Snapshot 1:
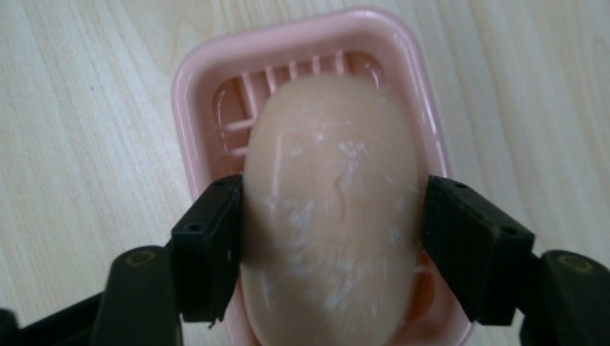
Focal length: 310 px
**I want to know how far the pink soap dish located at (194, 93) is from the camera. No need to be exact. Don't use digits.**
Ten centimetres.

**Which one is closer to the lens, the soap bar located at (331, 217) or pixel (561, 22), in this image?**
The soap bar located at (331, 217).

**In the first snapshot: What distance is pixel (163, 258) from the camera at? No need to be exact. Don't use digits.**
Six centimetres.

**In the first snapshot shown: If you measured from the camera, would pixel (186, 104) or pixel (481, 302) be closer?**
Pixel (481, 302).

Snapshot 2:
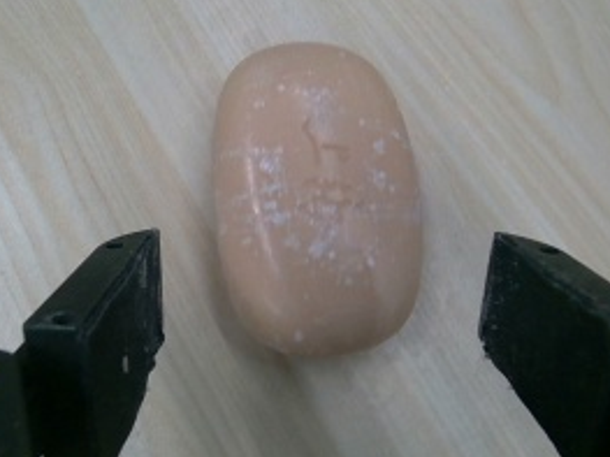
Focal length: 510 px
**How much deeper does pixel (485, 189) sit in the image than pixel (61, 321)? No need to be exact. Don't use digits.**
Eleven centimetres.

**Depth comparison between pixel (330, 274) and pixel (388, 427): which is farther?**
Pixel (388, 427).

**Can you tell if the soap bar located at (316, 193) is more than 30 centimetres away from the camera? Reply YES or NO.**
NO.

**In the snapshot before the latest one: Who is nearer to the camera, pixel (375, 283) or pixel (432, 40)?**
Pixel (375, 283).

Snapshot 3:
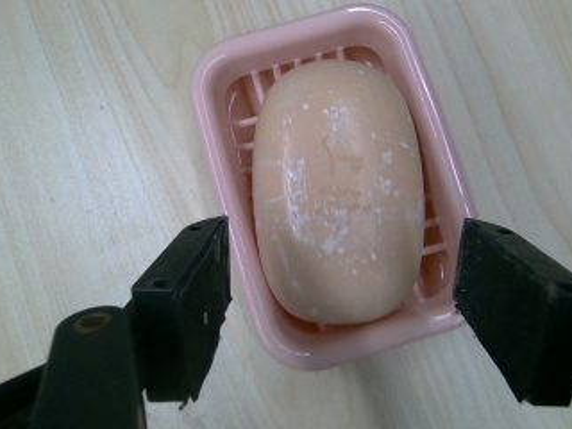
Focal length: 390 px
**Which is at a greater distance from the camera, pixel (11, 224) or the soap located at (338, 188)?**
Pixel (11, 224).

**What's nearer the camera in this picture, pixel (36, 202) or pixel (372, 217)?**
Pixel (372, 217).

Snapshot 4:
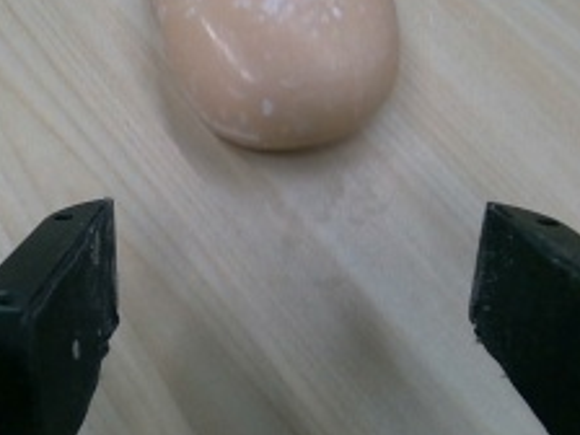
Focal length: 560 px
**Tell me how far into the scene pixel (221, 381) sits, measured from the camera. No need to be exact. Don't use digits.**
Thirteen centimetres.

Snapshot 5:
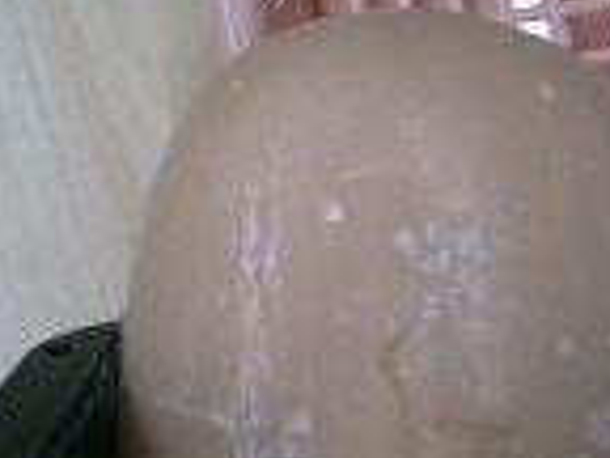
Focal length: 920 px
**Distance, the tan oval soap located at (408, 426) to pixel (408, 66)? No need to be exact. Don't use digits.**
Three centimetres.

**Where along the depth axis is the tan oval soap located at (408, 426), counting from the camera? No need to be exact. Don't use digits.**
Seven centimetres.

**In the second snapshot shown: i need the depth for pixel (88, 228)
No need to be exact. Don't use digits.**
Fifteen centimetres.

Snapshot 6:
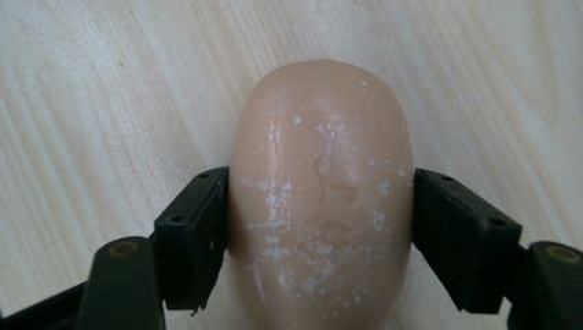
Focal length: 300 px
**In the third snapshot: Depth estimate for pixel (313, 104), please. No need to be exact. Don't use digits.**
Thirteen centimetres.

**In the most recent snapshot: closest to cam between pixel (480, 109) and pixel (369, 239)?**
Pixel (369, 239).

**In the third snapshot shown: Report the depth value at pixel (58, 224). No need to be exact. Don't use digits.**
Seventeen centimetres.

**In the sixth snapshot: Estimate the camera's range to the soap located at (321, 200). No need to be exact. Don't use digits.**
Seven centimetres.

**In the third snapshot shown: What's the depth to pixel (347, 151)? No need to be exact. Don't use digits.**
Twelve centimetres.

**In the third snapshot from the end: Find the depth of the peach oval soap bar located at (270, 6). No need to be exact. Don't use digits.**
Twelve centimetres.

